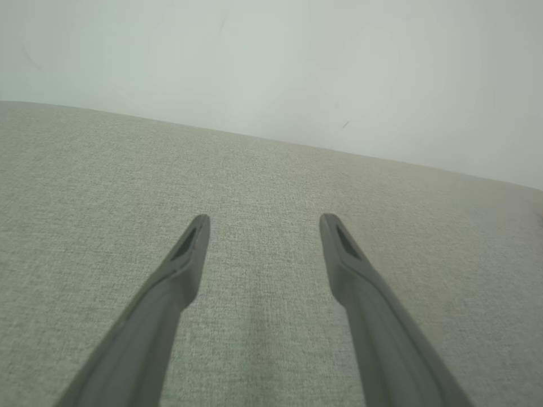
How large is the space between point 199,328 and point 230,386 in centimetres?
3.4

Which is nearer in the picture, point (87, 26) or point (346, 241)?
point (346, 241)

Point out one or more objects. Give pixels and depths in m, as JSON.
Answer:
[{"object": "pale wall", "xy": [262, 57], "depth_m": 0.491}]

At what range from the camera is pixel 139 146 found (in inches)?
11.32

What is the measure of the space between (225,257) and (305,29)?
17.71 inches

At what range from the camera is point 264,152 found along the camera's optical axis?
1.148 ft

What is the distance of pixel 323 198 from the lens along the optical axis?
279mm

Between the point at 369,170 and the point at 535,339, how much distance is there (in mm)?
244

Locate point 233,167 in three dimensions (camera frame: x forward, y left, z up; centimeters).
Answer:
(28.9, 4.0, 3.8)

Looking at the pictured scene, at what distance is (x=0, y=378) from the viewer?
0.357 ft

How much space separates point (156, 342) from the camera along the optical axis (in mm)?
65

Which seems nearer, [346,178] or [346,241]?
[346,241]

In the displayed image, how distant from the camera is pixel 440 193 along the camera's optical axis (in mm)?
369

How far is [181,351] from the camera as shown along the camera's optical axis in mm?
136

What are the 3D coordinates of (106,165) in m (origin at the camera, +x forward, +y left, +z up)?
(0.243, 0.150, 0.034)

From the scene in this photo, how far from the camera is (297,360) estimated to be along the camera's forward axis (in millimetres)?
147

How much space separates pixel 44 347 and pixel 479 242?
361 millimetres

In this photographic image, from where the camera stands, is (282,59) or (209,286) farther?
(282,59)
